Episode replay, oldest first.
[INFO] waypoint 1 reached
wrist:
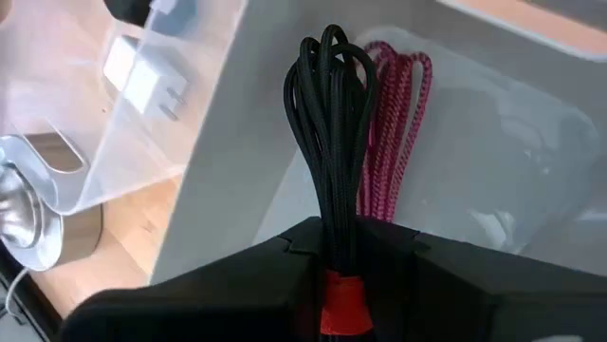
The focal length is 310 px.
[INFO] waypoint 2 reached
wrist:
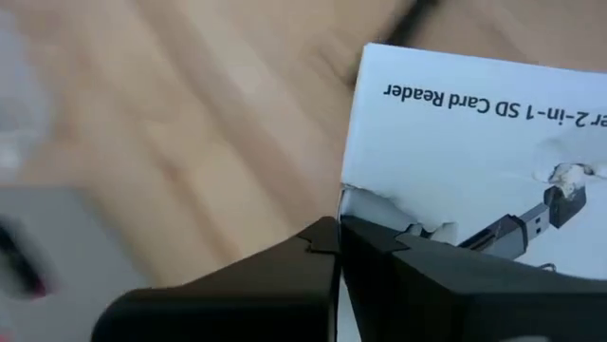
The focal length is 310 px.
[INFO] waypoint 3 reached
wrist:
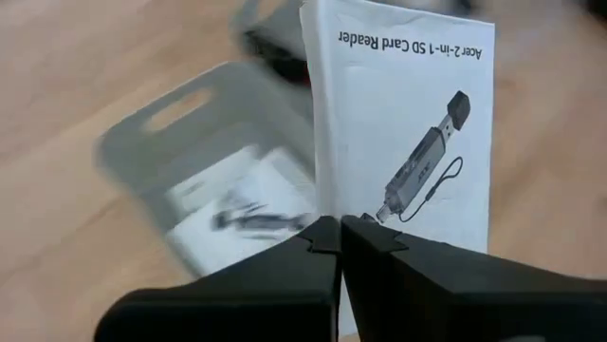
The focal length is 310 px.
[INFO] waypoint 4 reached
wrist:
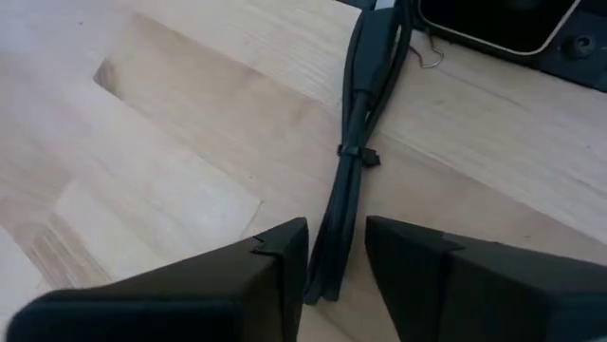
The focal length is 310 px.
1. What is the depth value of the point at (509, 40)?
10.5 cm
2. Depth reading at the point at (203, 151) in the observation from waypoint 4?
14.4 cm
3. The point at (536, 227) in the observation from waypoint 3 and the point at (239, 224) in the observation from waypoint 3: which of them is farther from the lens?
the point at (536, 227) in the observation from waypoint 3
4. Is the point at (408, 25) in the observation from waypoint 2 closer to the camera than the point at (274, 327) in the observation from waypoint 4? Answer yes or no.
no
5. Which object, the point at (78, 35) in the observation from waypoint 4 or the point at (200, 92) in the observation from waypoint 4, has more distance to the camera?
the point at (78, 35) in the observation from waypoint 4
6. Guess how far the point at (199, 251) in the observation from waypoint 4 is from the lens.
13.3 cm
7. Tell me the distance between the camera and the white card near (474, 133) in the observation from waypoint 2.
9.4 cm
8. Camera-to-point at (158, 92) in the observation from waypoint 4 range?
16.2 cm
